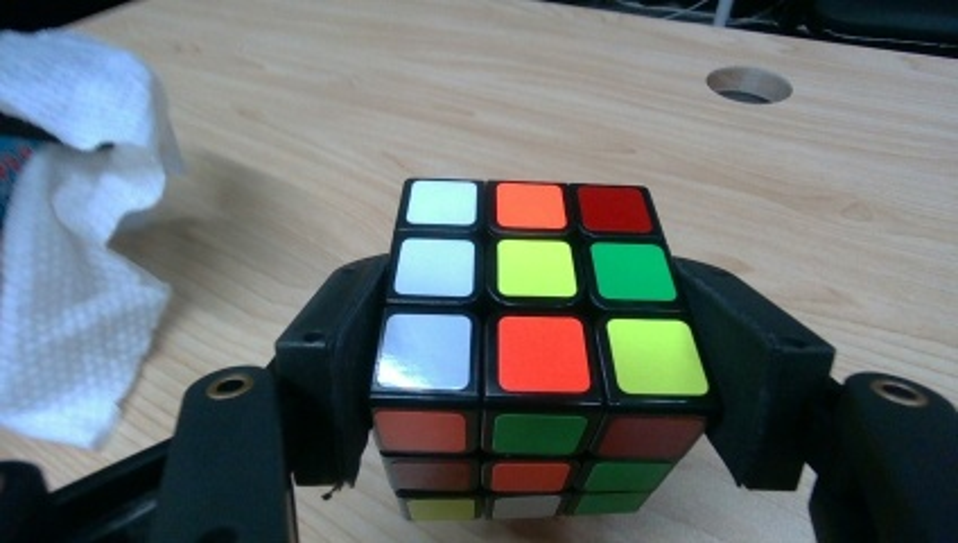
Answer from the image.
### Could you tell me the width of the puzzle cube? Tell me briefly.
5.2cm or so.

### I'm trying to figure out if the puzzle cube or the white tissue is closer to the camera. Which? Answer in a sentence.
The puzzle cube is in front.

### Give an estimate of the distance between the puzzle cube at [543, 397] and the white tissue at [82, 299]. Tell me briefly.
Straight line: 18.5cm.

